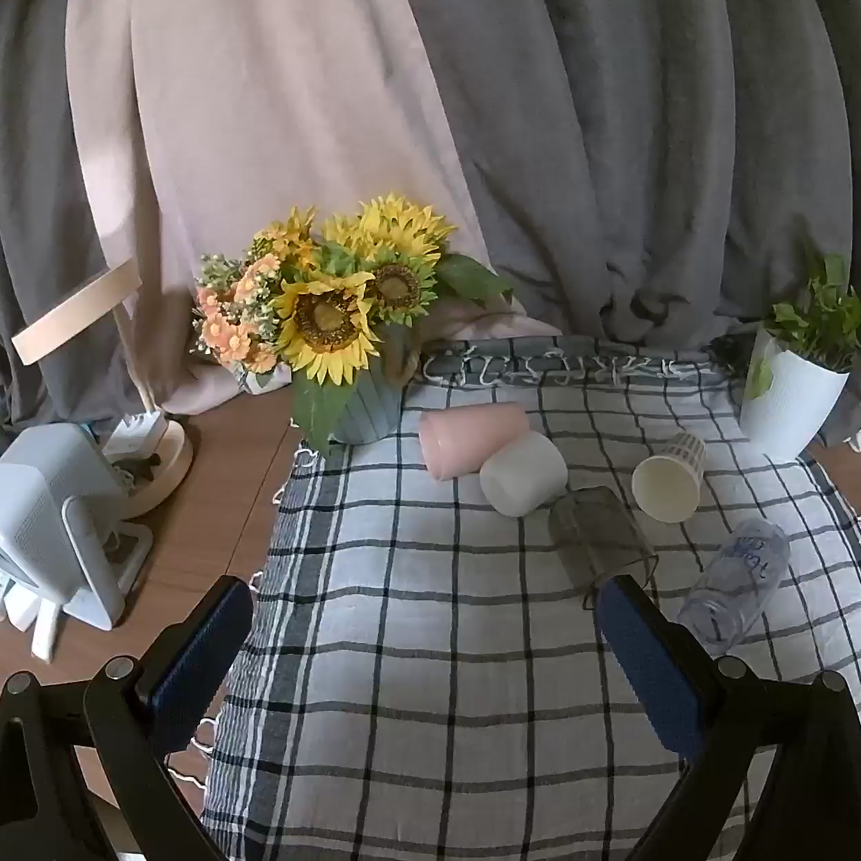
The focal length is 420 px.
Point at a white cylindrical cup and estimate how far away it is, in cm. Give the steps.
Pixel: (523, 474)
Edges: (487, 499), (559, 452)
Span in pixels = √((559 − 487)² + (499 − 452)²) = 86 px
True span ≈ 8.1 cm
Depth = focal length × true span ÷ span in pixels = 420 × 8.1 ÷ 86 = 39.6 cm
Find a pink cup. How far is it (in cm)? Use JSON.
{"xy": [462, 437], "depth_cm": 41.2}
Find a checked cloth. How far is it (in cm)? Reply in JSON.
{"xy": [431, 713], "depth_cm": 27.8}
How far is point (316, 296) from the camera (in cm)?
31.1
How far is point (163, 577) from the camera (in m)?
0.391
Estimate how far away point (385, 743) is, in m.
0.262
